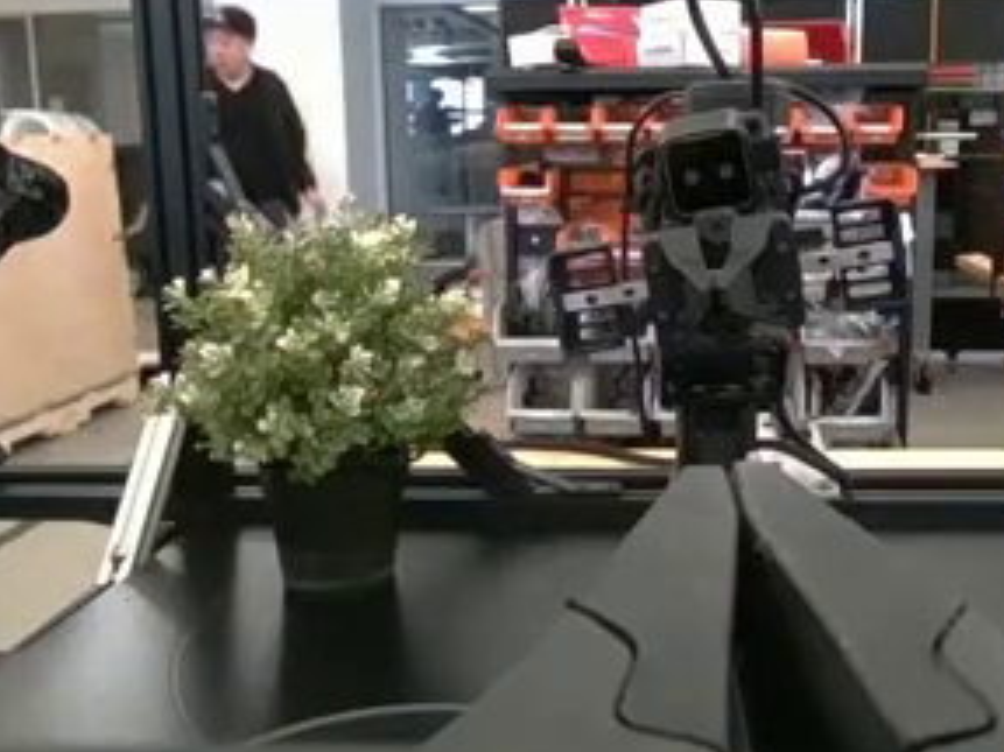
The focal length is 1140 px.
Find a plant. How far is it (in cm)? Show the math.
Position in the image: (323, 376)
Opposite edges: (178, 366), (475, 319)
Apparent size = √((475 - 178)² + (366 - 319)²) = 301 px
Real size ≈ 15.6 cm
Distance = focal length × real size / apparent size = 1140 × 15.6 / 301 = 59.1 cm
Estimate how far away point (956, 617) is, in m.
0.073
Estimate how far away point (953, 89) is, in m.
2.339
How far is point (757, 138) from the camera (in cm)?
58.1
